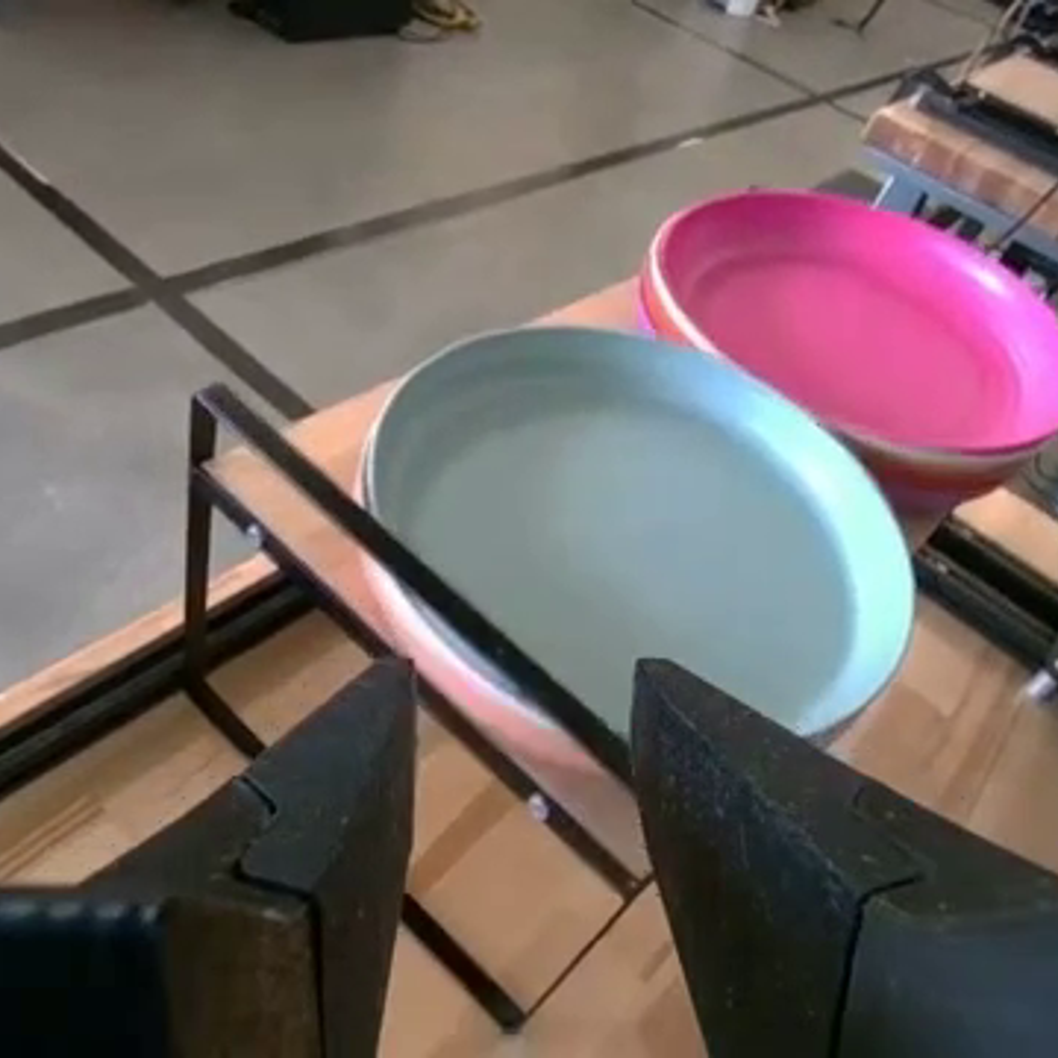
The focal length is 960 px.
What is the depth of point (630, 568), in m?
0.328
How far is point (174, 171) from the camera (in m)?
2.591
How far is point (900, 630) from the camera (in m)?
0.300
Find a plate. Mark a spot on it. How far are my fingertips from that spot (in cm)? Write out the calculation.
Where the fingertips would meet: at (537, 703), depth: about 11.0 cm
Plate: at (630, 501), depth: about 34.3 cm
Forward = object depth - fingertip depth = 34.3 - 11.0 = 23.3 cm
Right of the fingertips: about 5.5 cm
Down from the fingertips: about -3.2 cm
Total distance = sqrt(forward^2 + right^2 + down^2) = sqrt(23.3^2 + 5.5^2 + (-3.2)^2) = 24.2 cm
